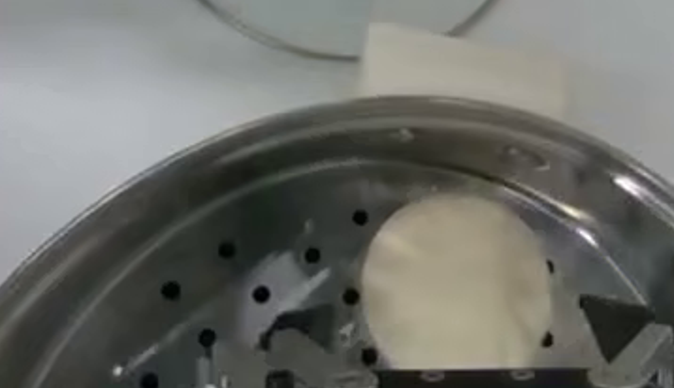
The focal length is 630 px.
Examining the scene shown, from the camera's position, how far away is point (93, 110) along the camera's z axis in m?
0.41

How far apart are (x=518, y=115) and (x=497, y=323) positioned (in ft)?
0.25

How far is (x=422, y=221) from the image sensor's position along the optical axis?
0.23 metres

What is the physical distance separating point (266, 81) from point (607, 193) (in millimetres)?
256

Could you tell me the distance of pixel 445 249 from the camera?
231mm

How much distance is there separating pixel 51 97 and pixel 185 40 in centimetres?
8.5

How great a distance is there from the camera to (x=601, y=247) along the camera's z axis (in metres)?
0.25

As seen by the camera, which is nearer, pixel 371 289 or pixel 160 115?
pixel 371 289

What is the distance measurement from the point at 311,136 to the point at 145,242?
0.07 m

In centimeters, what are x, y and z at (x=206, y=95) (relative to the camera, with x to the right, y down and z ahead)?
(-8.1, -6.3, 41.1)

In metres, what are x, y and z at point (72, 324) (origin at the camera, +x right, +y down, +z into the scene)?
(-0.087, 0.043, 0.227)

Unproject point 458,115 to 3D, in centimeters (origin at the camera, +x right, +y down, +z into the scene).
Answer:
(4.0, -2.5, 20.0)

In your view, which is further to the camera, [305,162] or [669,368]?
[305,162]

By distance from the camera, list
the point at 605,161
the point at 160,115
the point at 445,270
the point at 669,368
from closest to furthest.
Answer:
the point at 669,368 < the point at 605,161 < the point at 445,270 < the point at 160,115

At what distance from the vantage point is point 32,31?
0.41m

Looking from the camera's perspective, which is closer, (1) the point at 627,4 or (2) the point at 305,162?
(2) the point at 305,162

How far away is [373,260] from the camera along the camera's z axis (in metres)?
0.24

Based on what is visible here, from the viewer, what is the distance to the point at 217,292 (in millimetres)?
243

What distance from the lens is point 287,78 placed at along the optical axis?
415mm

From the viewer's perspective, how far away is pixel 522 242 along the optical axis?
0.755ft

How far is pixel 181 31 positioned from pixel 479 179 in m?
0.25

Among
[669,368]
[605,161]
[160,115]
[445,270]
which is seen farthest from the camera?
[160,115]

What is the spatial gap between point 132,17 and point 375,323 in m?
0.28
